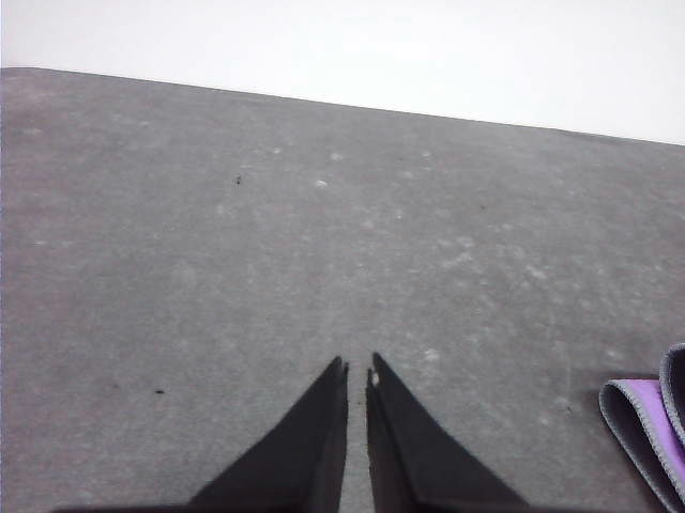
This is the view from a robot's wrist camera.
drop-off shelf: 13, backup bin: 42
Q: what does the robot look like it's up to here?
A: it's hard to tell, but it may be about to handle the purple and grey fabric item on the right.
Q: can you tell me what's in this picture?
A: a dark two-fingered gripper points out over a speckled grey surface, with a folded purple and grey fabric item partly in view at the right edge.
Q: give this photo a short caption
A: gripper over a mostly bare grey surface
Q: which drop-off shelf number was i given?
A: the drop-off shelf is number 13.
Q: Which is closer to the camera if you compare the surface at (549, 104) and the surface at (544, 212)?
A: The surface at (544, 212).
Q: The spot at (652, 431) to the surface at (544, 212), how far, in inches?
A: 11.4 in.
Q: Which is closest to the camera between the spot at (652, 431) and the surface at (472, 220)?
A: The spot at (652, 431).
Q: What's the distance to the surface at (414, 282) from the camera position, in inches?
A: 14.2 in.
